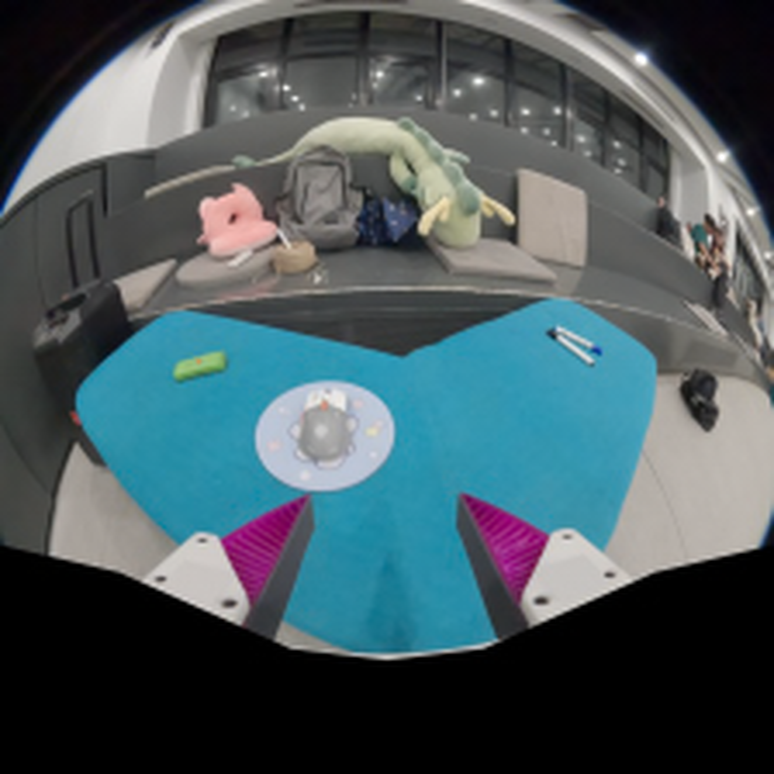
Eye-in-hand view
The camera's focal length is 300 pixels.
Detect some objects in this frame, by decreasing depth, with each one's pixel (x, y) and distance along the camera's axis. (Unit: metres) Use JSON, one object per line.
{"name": "gray cushion", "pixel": [551, 212], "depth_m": 1.152}
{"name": "dark blue bag", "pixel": [378, 222], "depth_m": 1.069}
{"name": "gray cushion", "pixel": [492, 257], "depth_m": 1.038}
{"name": "pink plush toy", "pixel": [233, 222], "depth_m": 1.001}
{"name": "gray backpack", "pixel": [319, 205], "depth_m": 0.967}
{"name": "green dragon plush toy", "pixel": [450, 205], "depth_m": 0.910}
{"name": "brown pouch", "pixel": [298, 257], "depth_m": 0.890}
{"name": "gray round object", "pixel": [202, 271], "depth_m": 0.876}
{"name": "green eraser", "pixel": [202, 364], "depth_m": 0.490}
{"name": "round blue placemat", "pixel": [374, 440], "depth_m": 0.410}
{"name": "gray round object", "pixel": [326, 433], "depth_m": 0.367}

